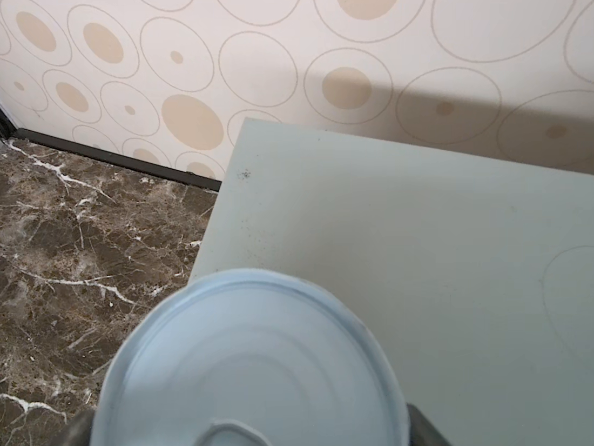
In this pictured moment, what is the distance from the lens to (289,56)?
423 millimetres

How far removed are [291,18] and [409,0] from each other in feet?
0.38

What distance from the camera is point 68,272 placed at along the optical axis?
0.52m

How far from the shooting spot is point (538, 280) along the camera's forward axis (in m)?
0.18

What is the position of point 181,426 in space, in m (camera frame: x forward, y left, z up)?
(0.080, 0.027, -0.043)

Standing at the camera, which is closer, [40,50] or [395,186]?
[395,186]

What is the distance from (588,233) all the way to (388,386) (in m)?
0.16

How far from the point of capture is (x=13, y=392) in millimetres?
439

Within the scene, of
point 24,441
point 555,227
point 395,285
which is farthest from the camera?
point 24,441

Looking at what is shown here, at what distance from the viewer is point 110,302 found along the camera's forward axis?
50.6 cm

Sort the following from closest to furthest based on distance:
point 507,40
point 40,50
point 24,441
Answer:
point 507,40 < point 24,441 < point 40,50

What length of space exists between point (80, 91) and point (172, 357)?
0.61 m

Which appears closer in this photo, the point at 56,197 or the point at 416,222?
the point at 416,222

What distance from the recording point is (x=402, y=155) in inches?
8.18

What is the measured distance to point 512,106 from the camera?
0.41m

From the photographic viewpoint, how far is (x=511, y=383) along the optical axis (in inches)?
6.13

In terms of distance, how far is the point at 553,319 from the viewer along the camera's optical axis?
0.17 metres

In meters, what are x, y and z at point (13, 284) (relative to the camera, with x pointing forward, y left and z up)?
(0.507, 0.440, -0.089)

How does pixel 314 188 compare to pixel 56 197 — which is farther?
pixel 56 197

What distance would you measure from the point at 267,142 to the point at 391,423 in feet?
0.50

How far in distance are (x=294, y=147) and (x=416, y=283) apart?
0.300 ft

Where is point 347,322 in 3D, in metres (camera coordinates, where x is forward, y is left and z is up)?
(0.092, -0.012, -0.023)

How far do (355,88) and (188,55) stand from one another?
0.21m
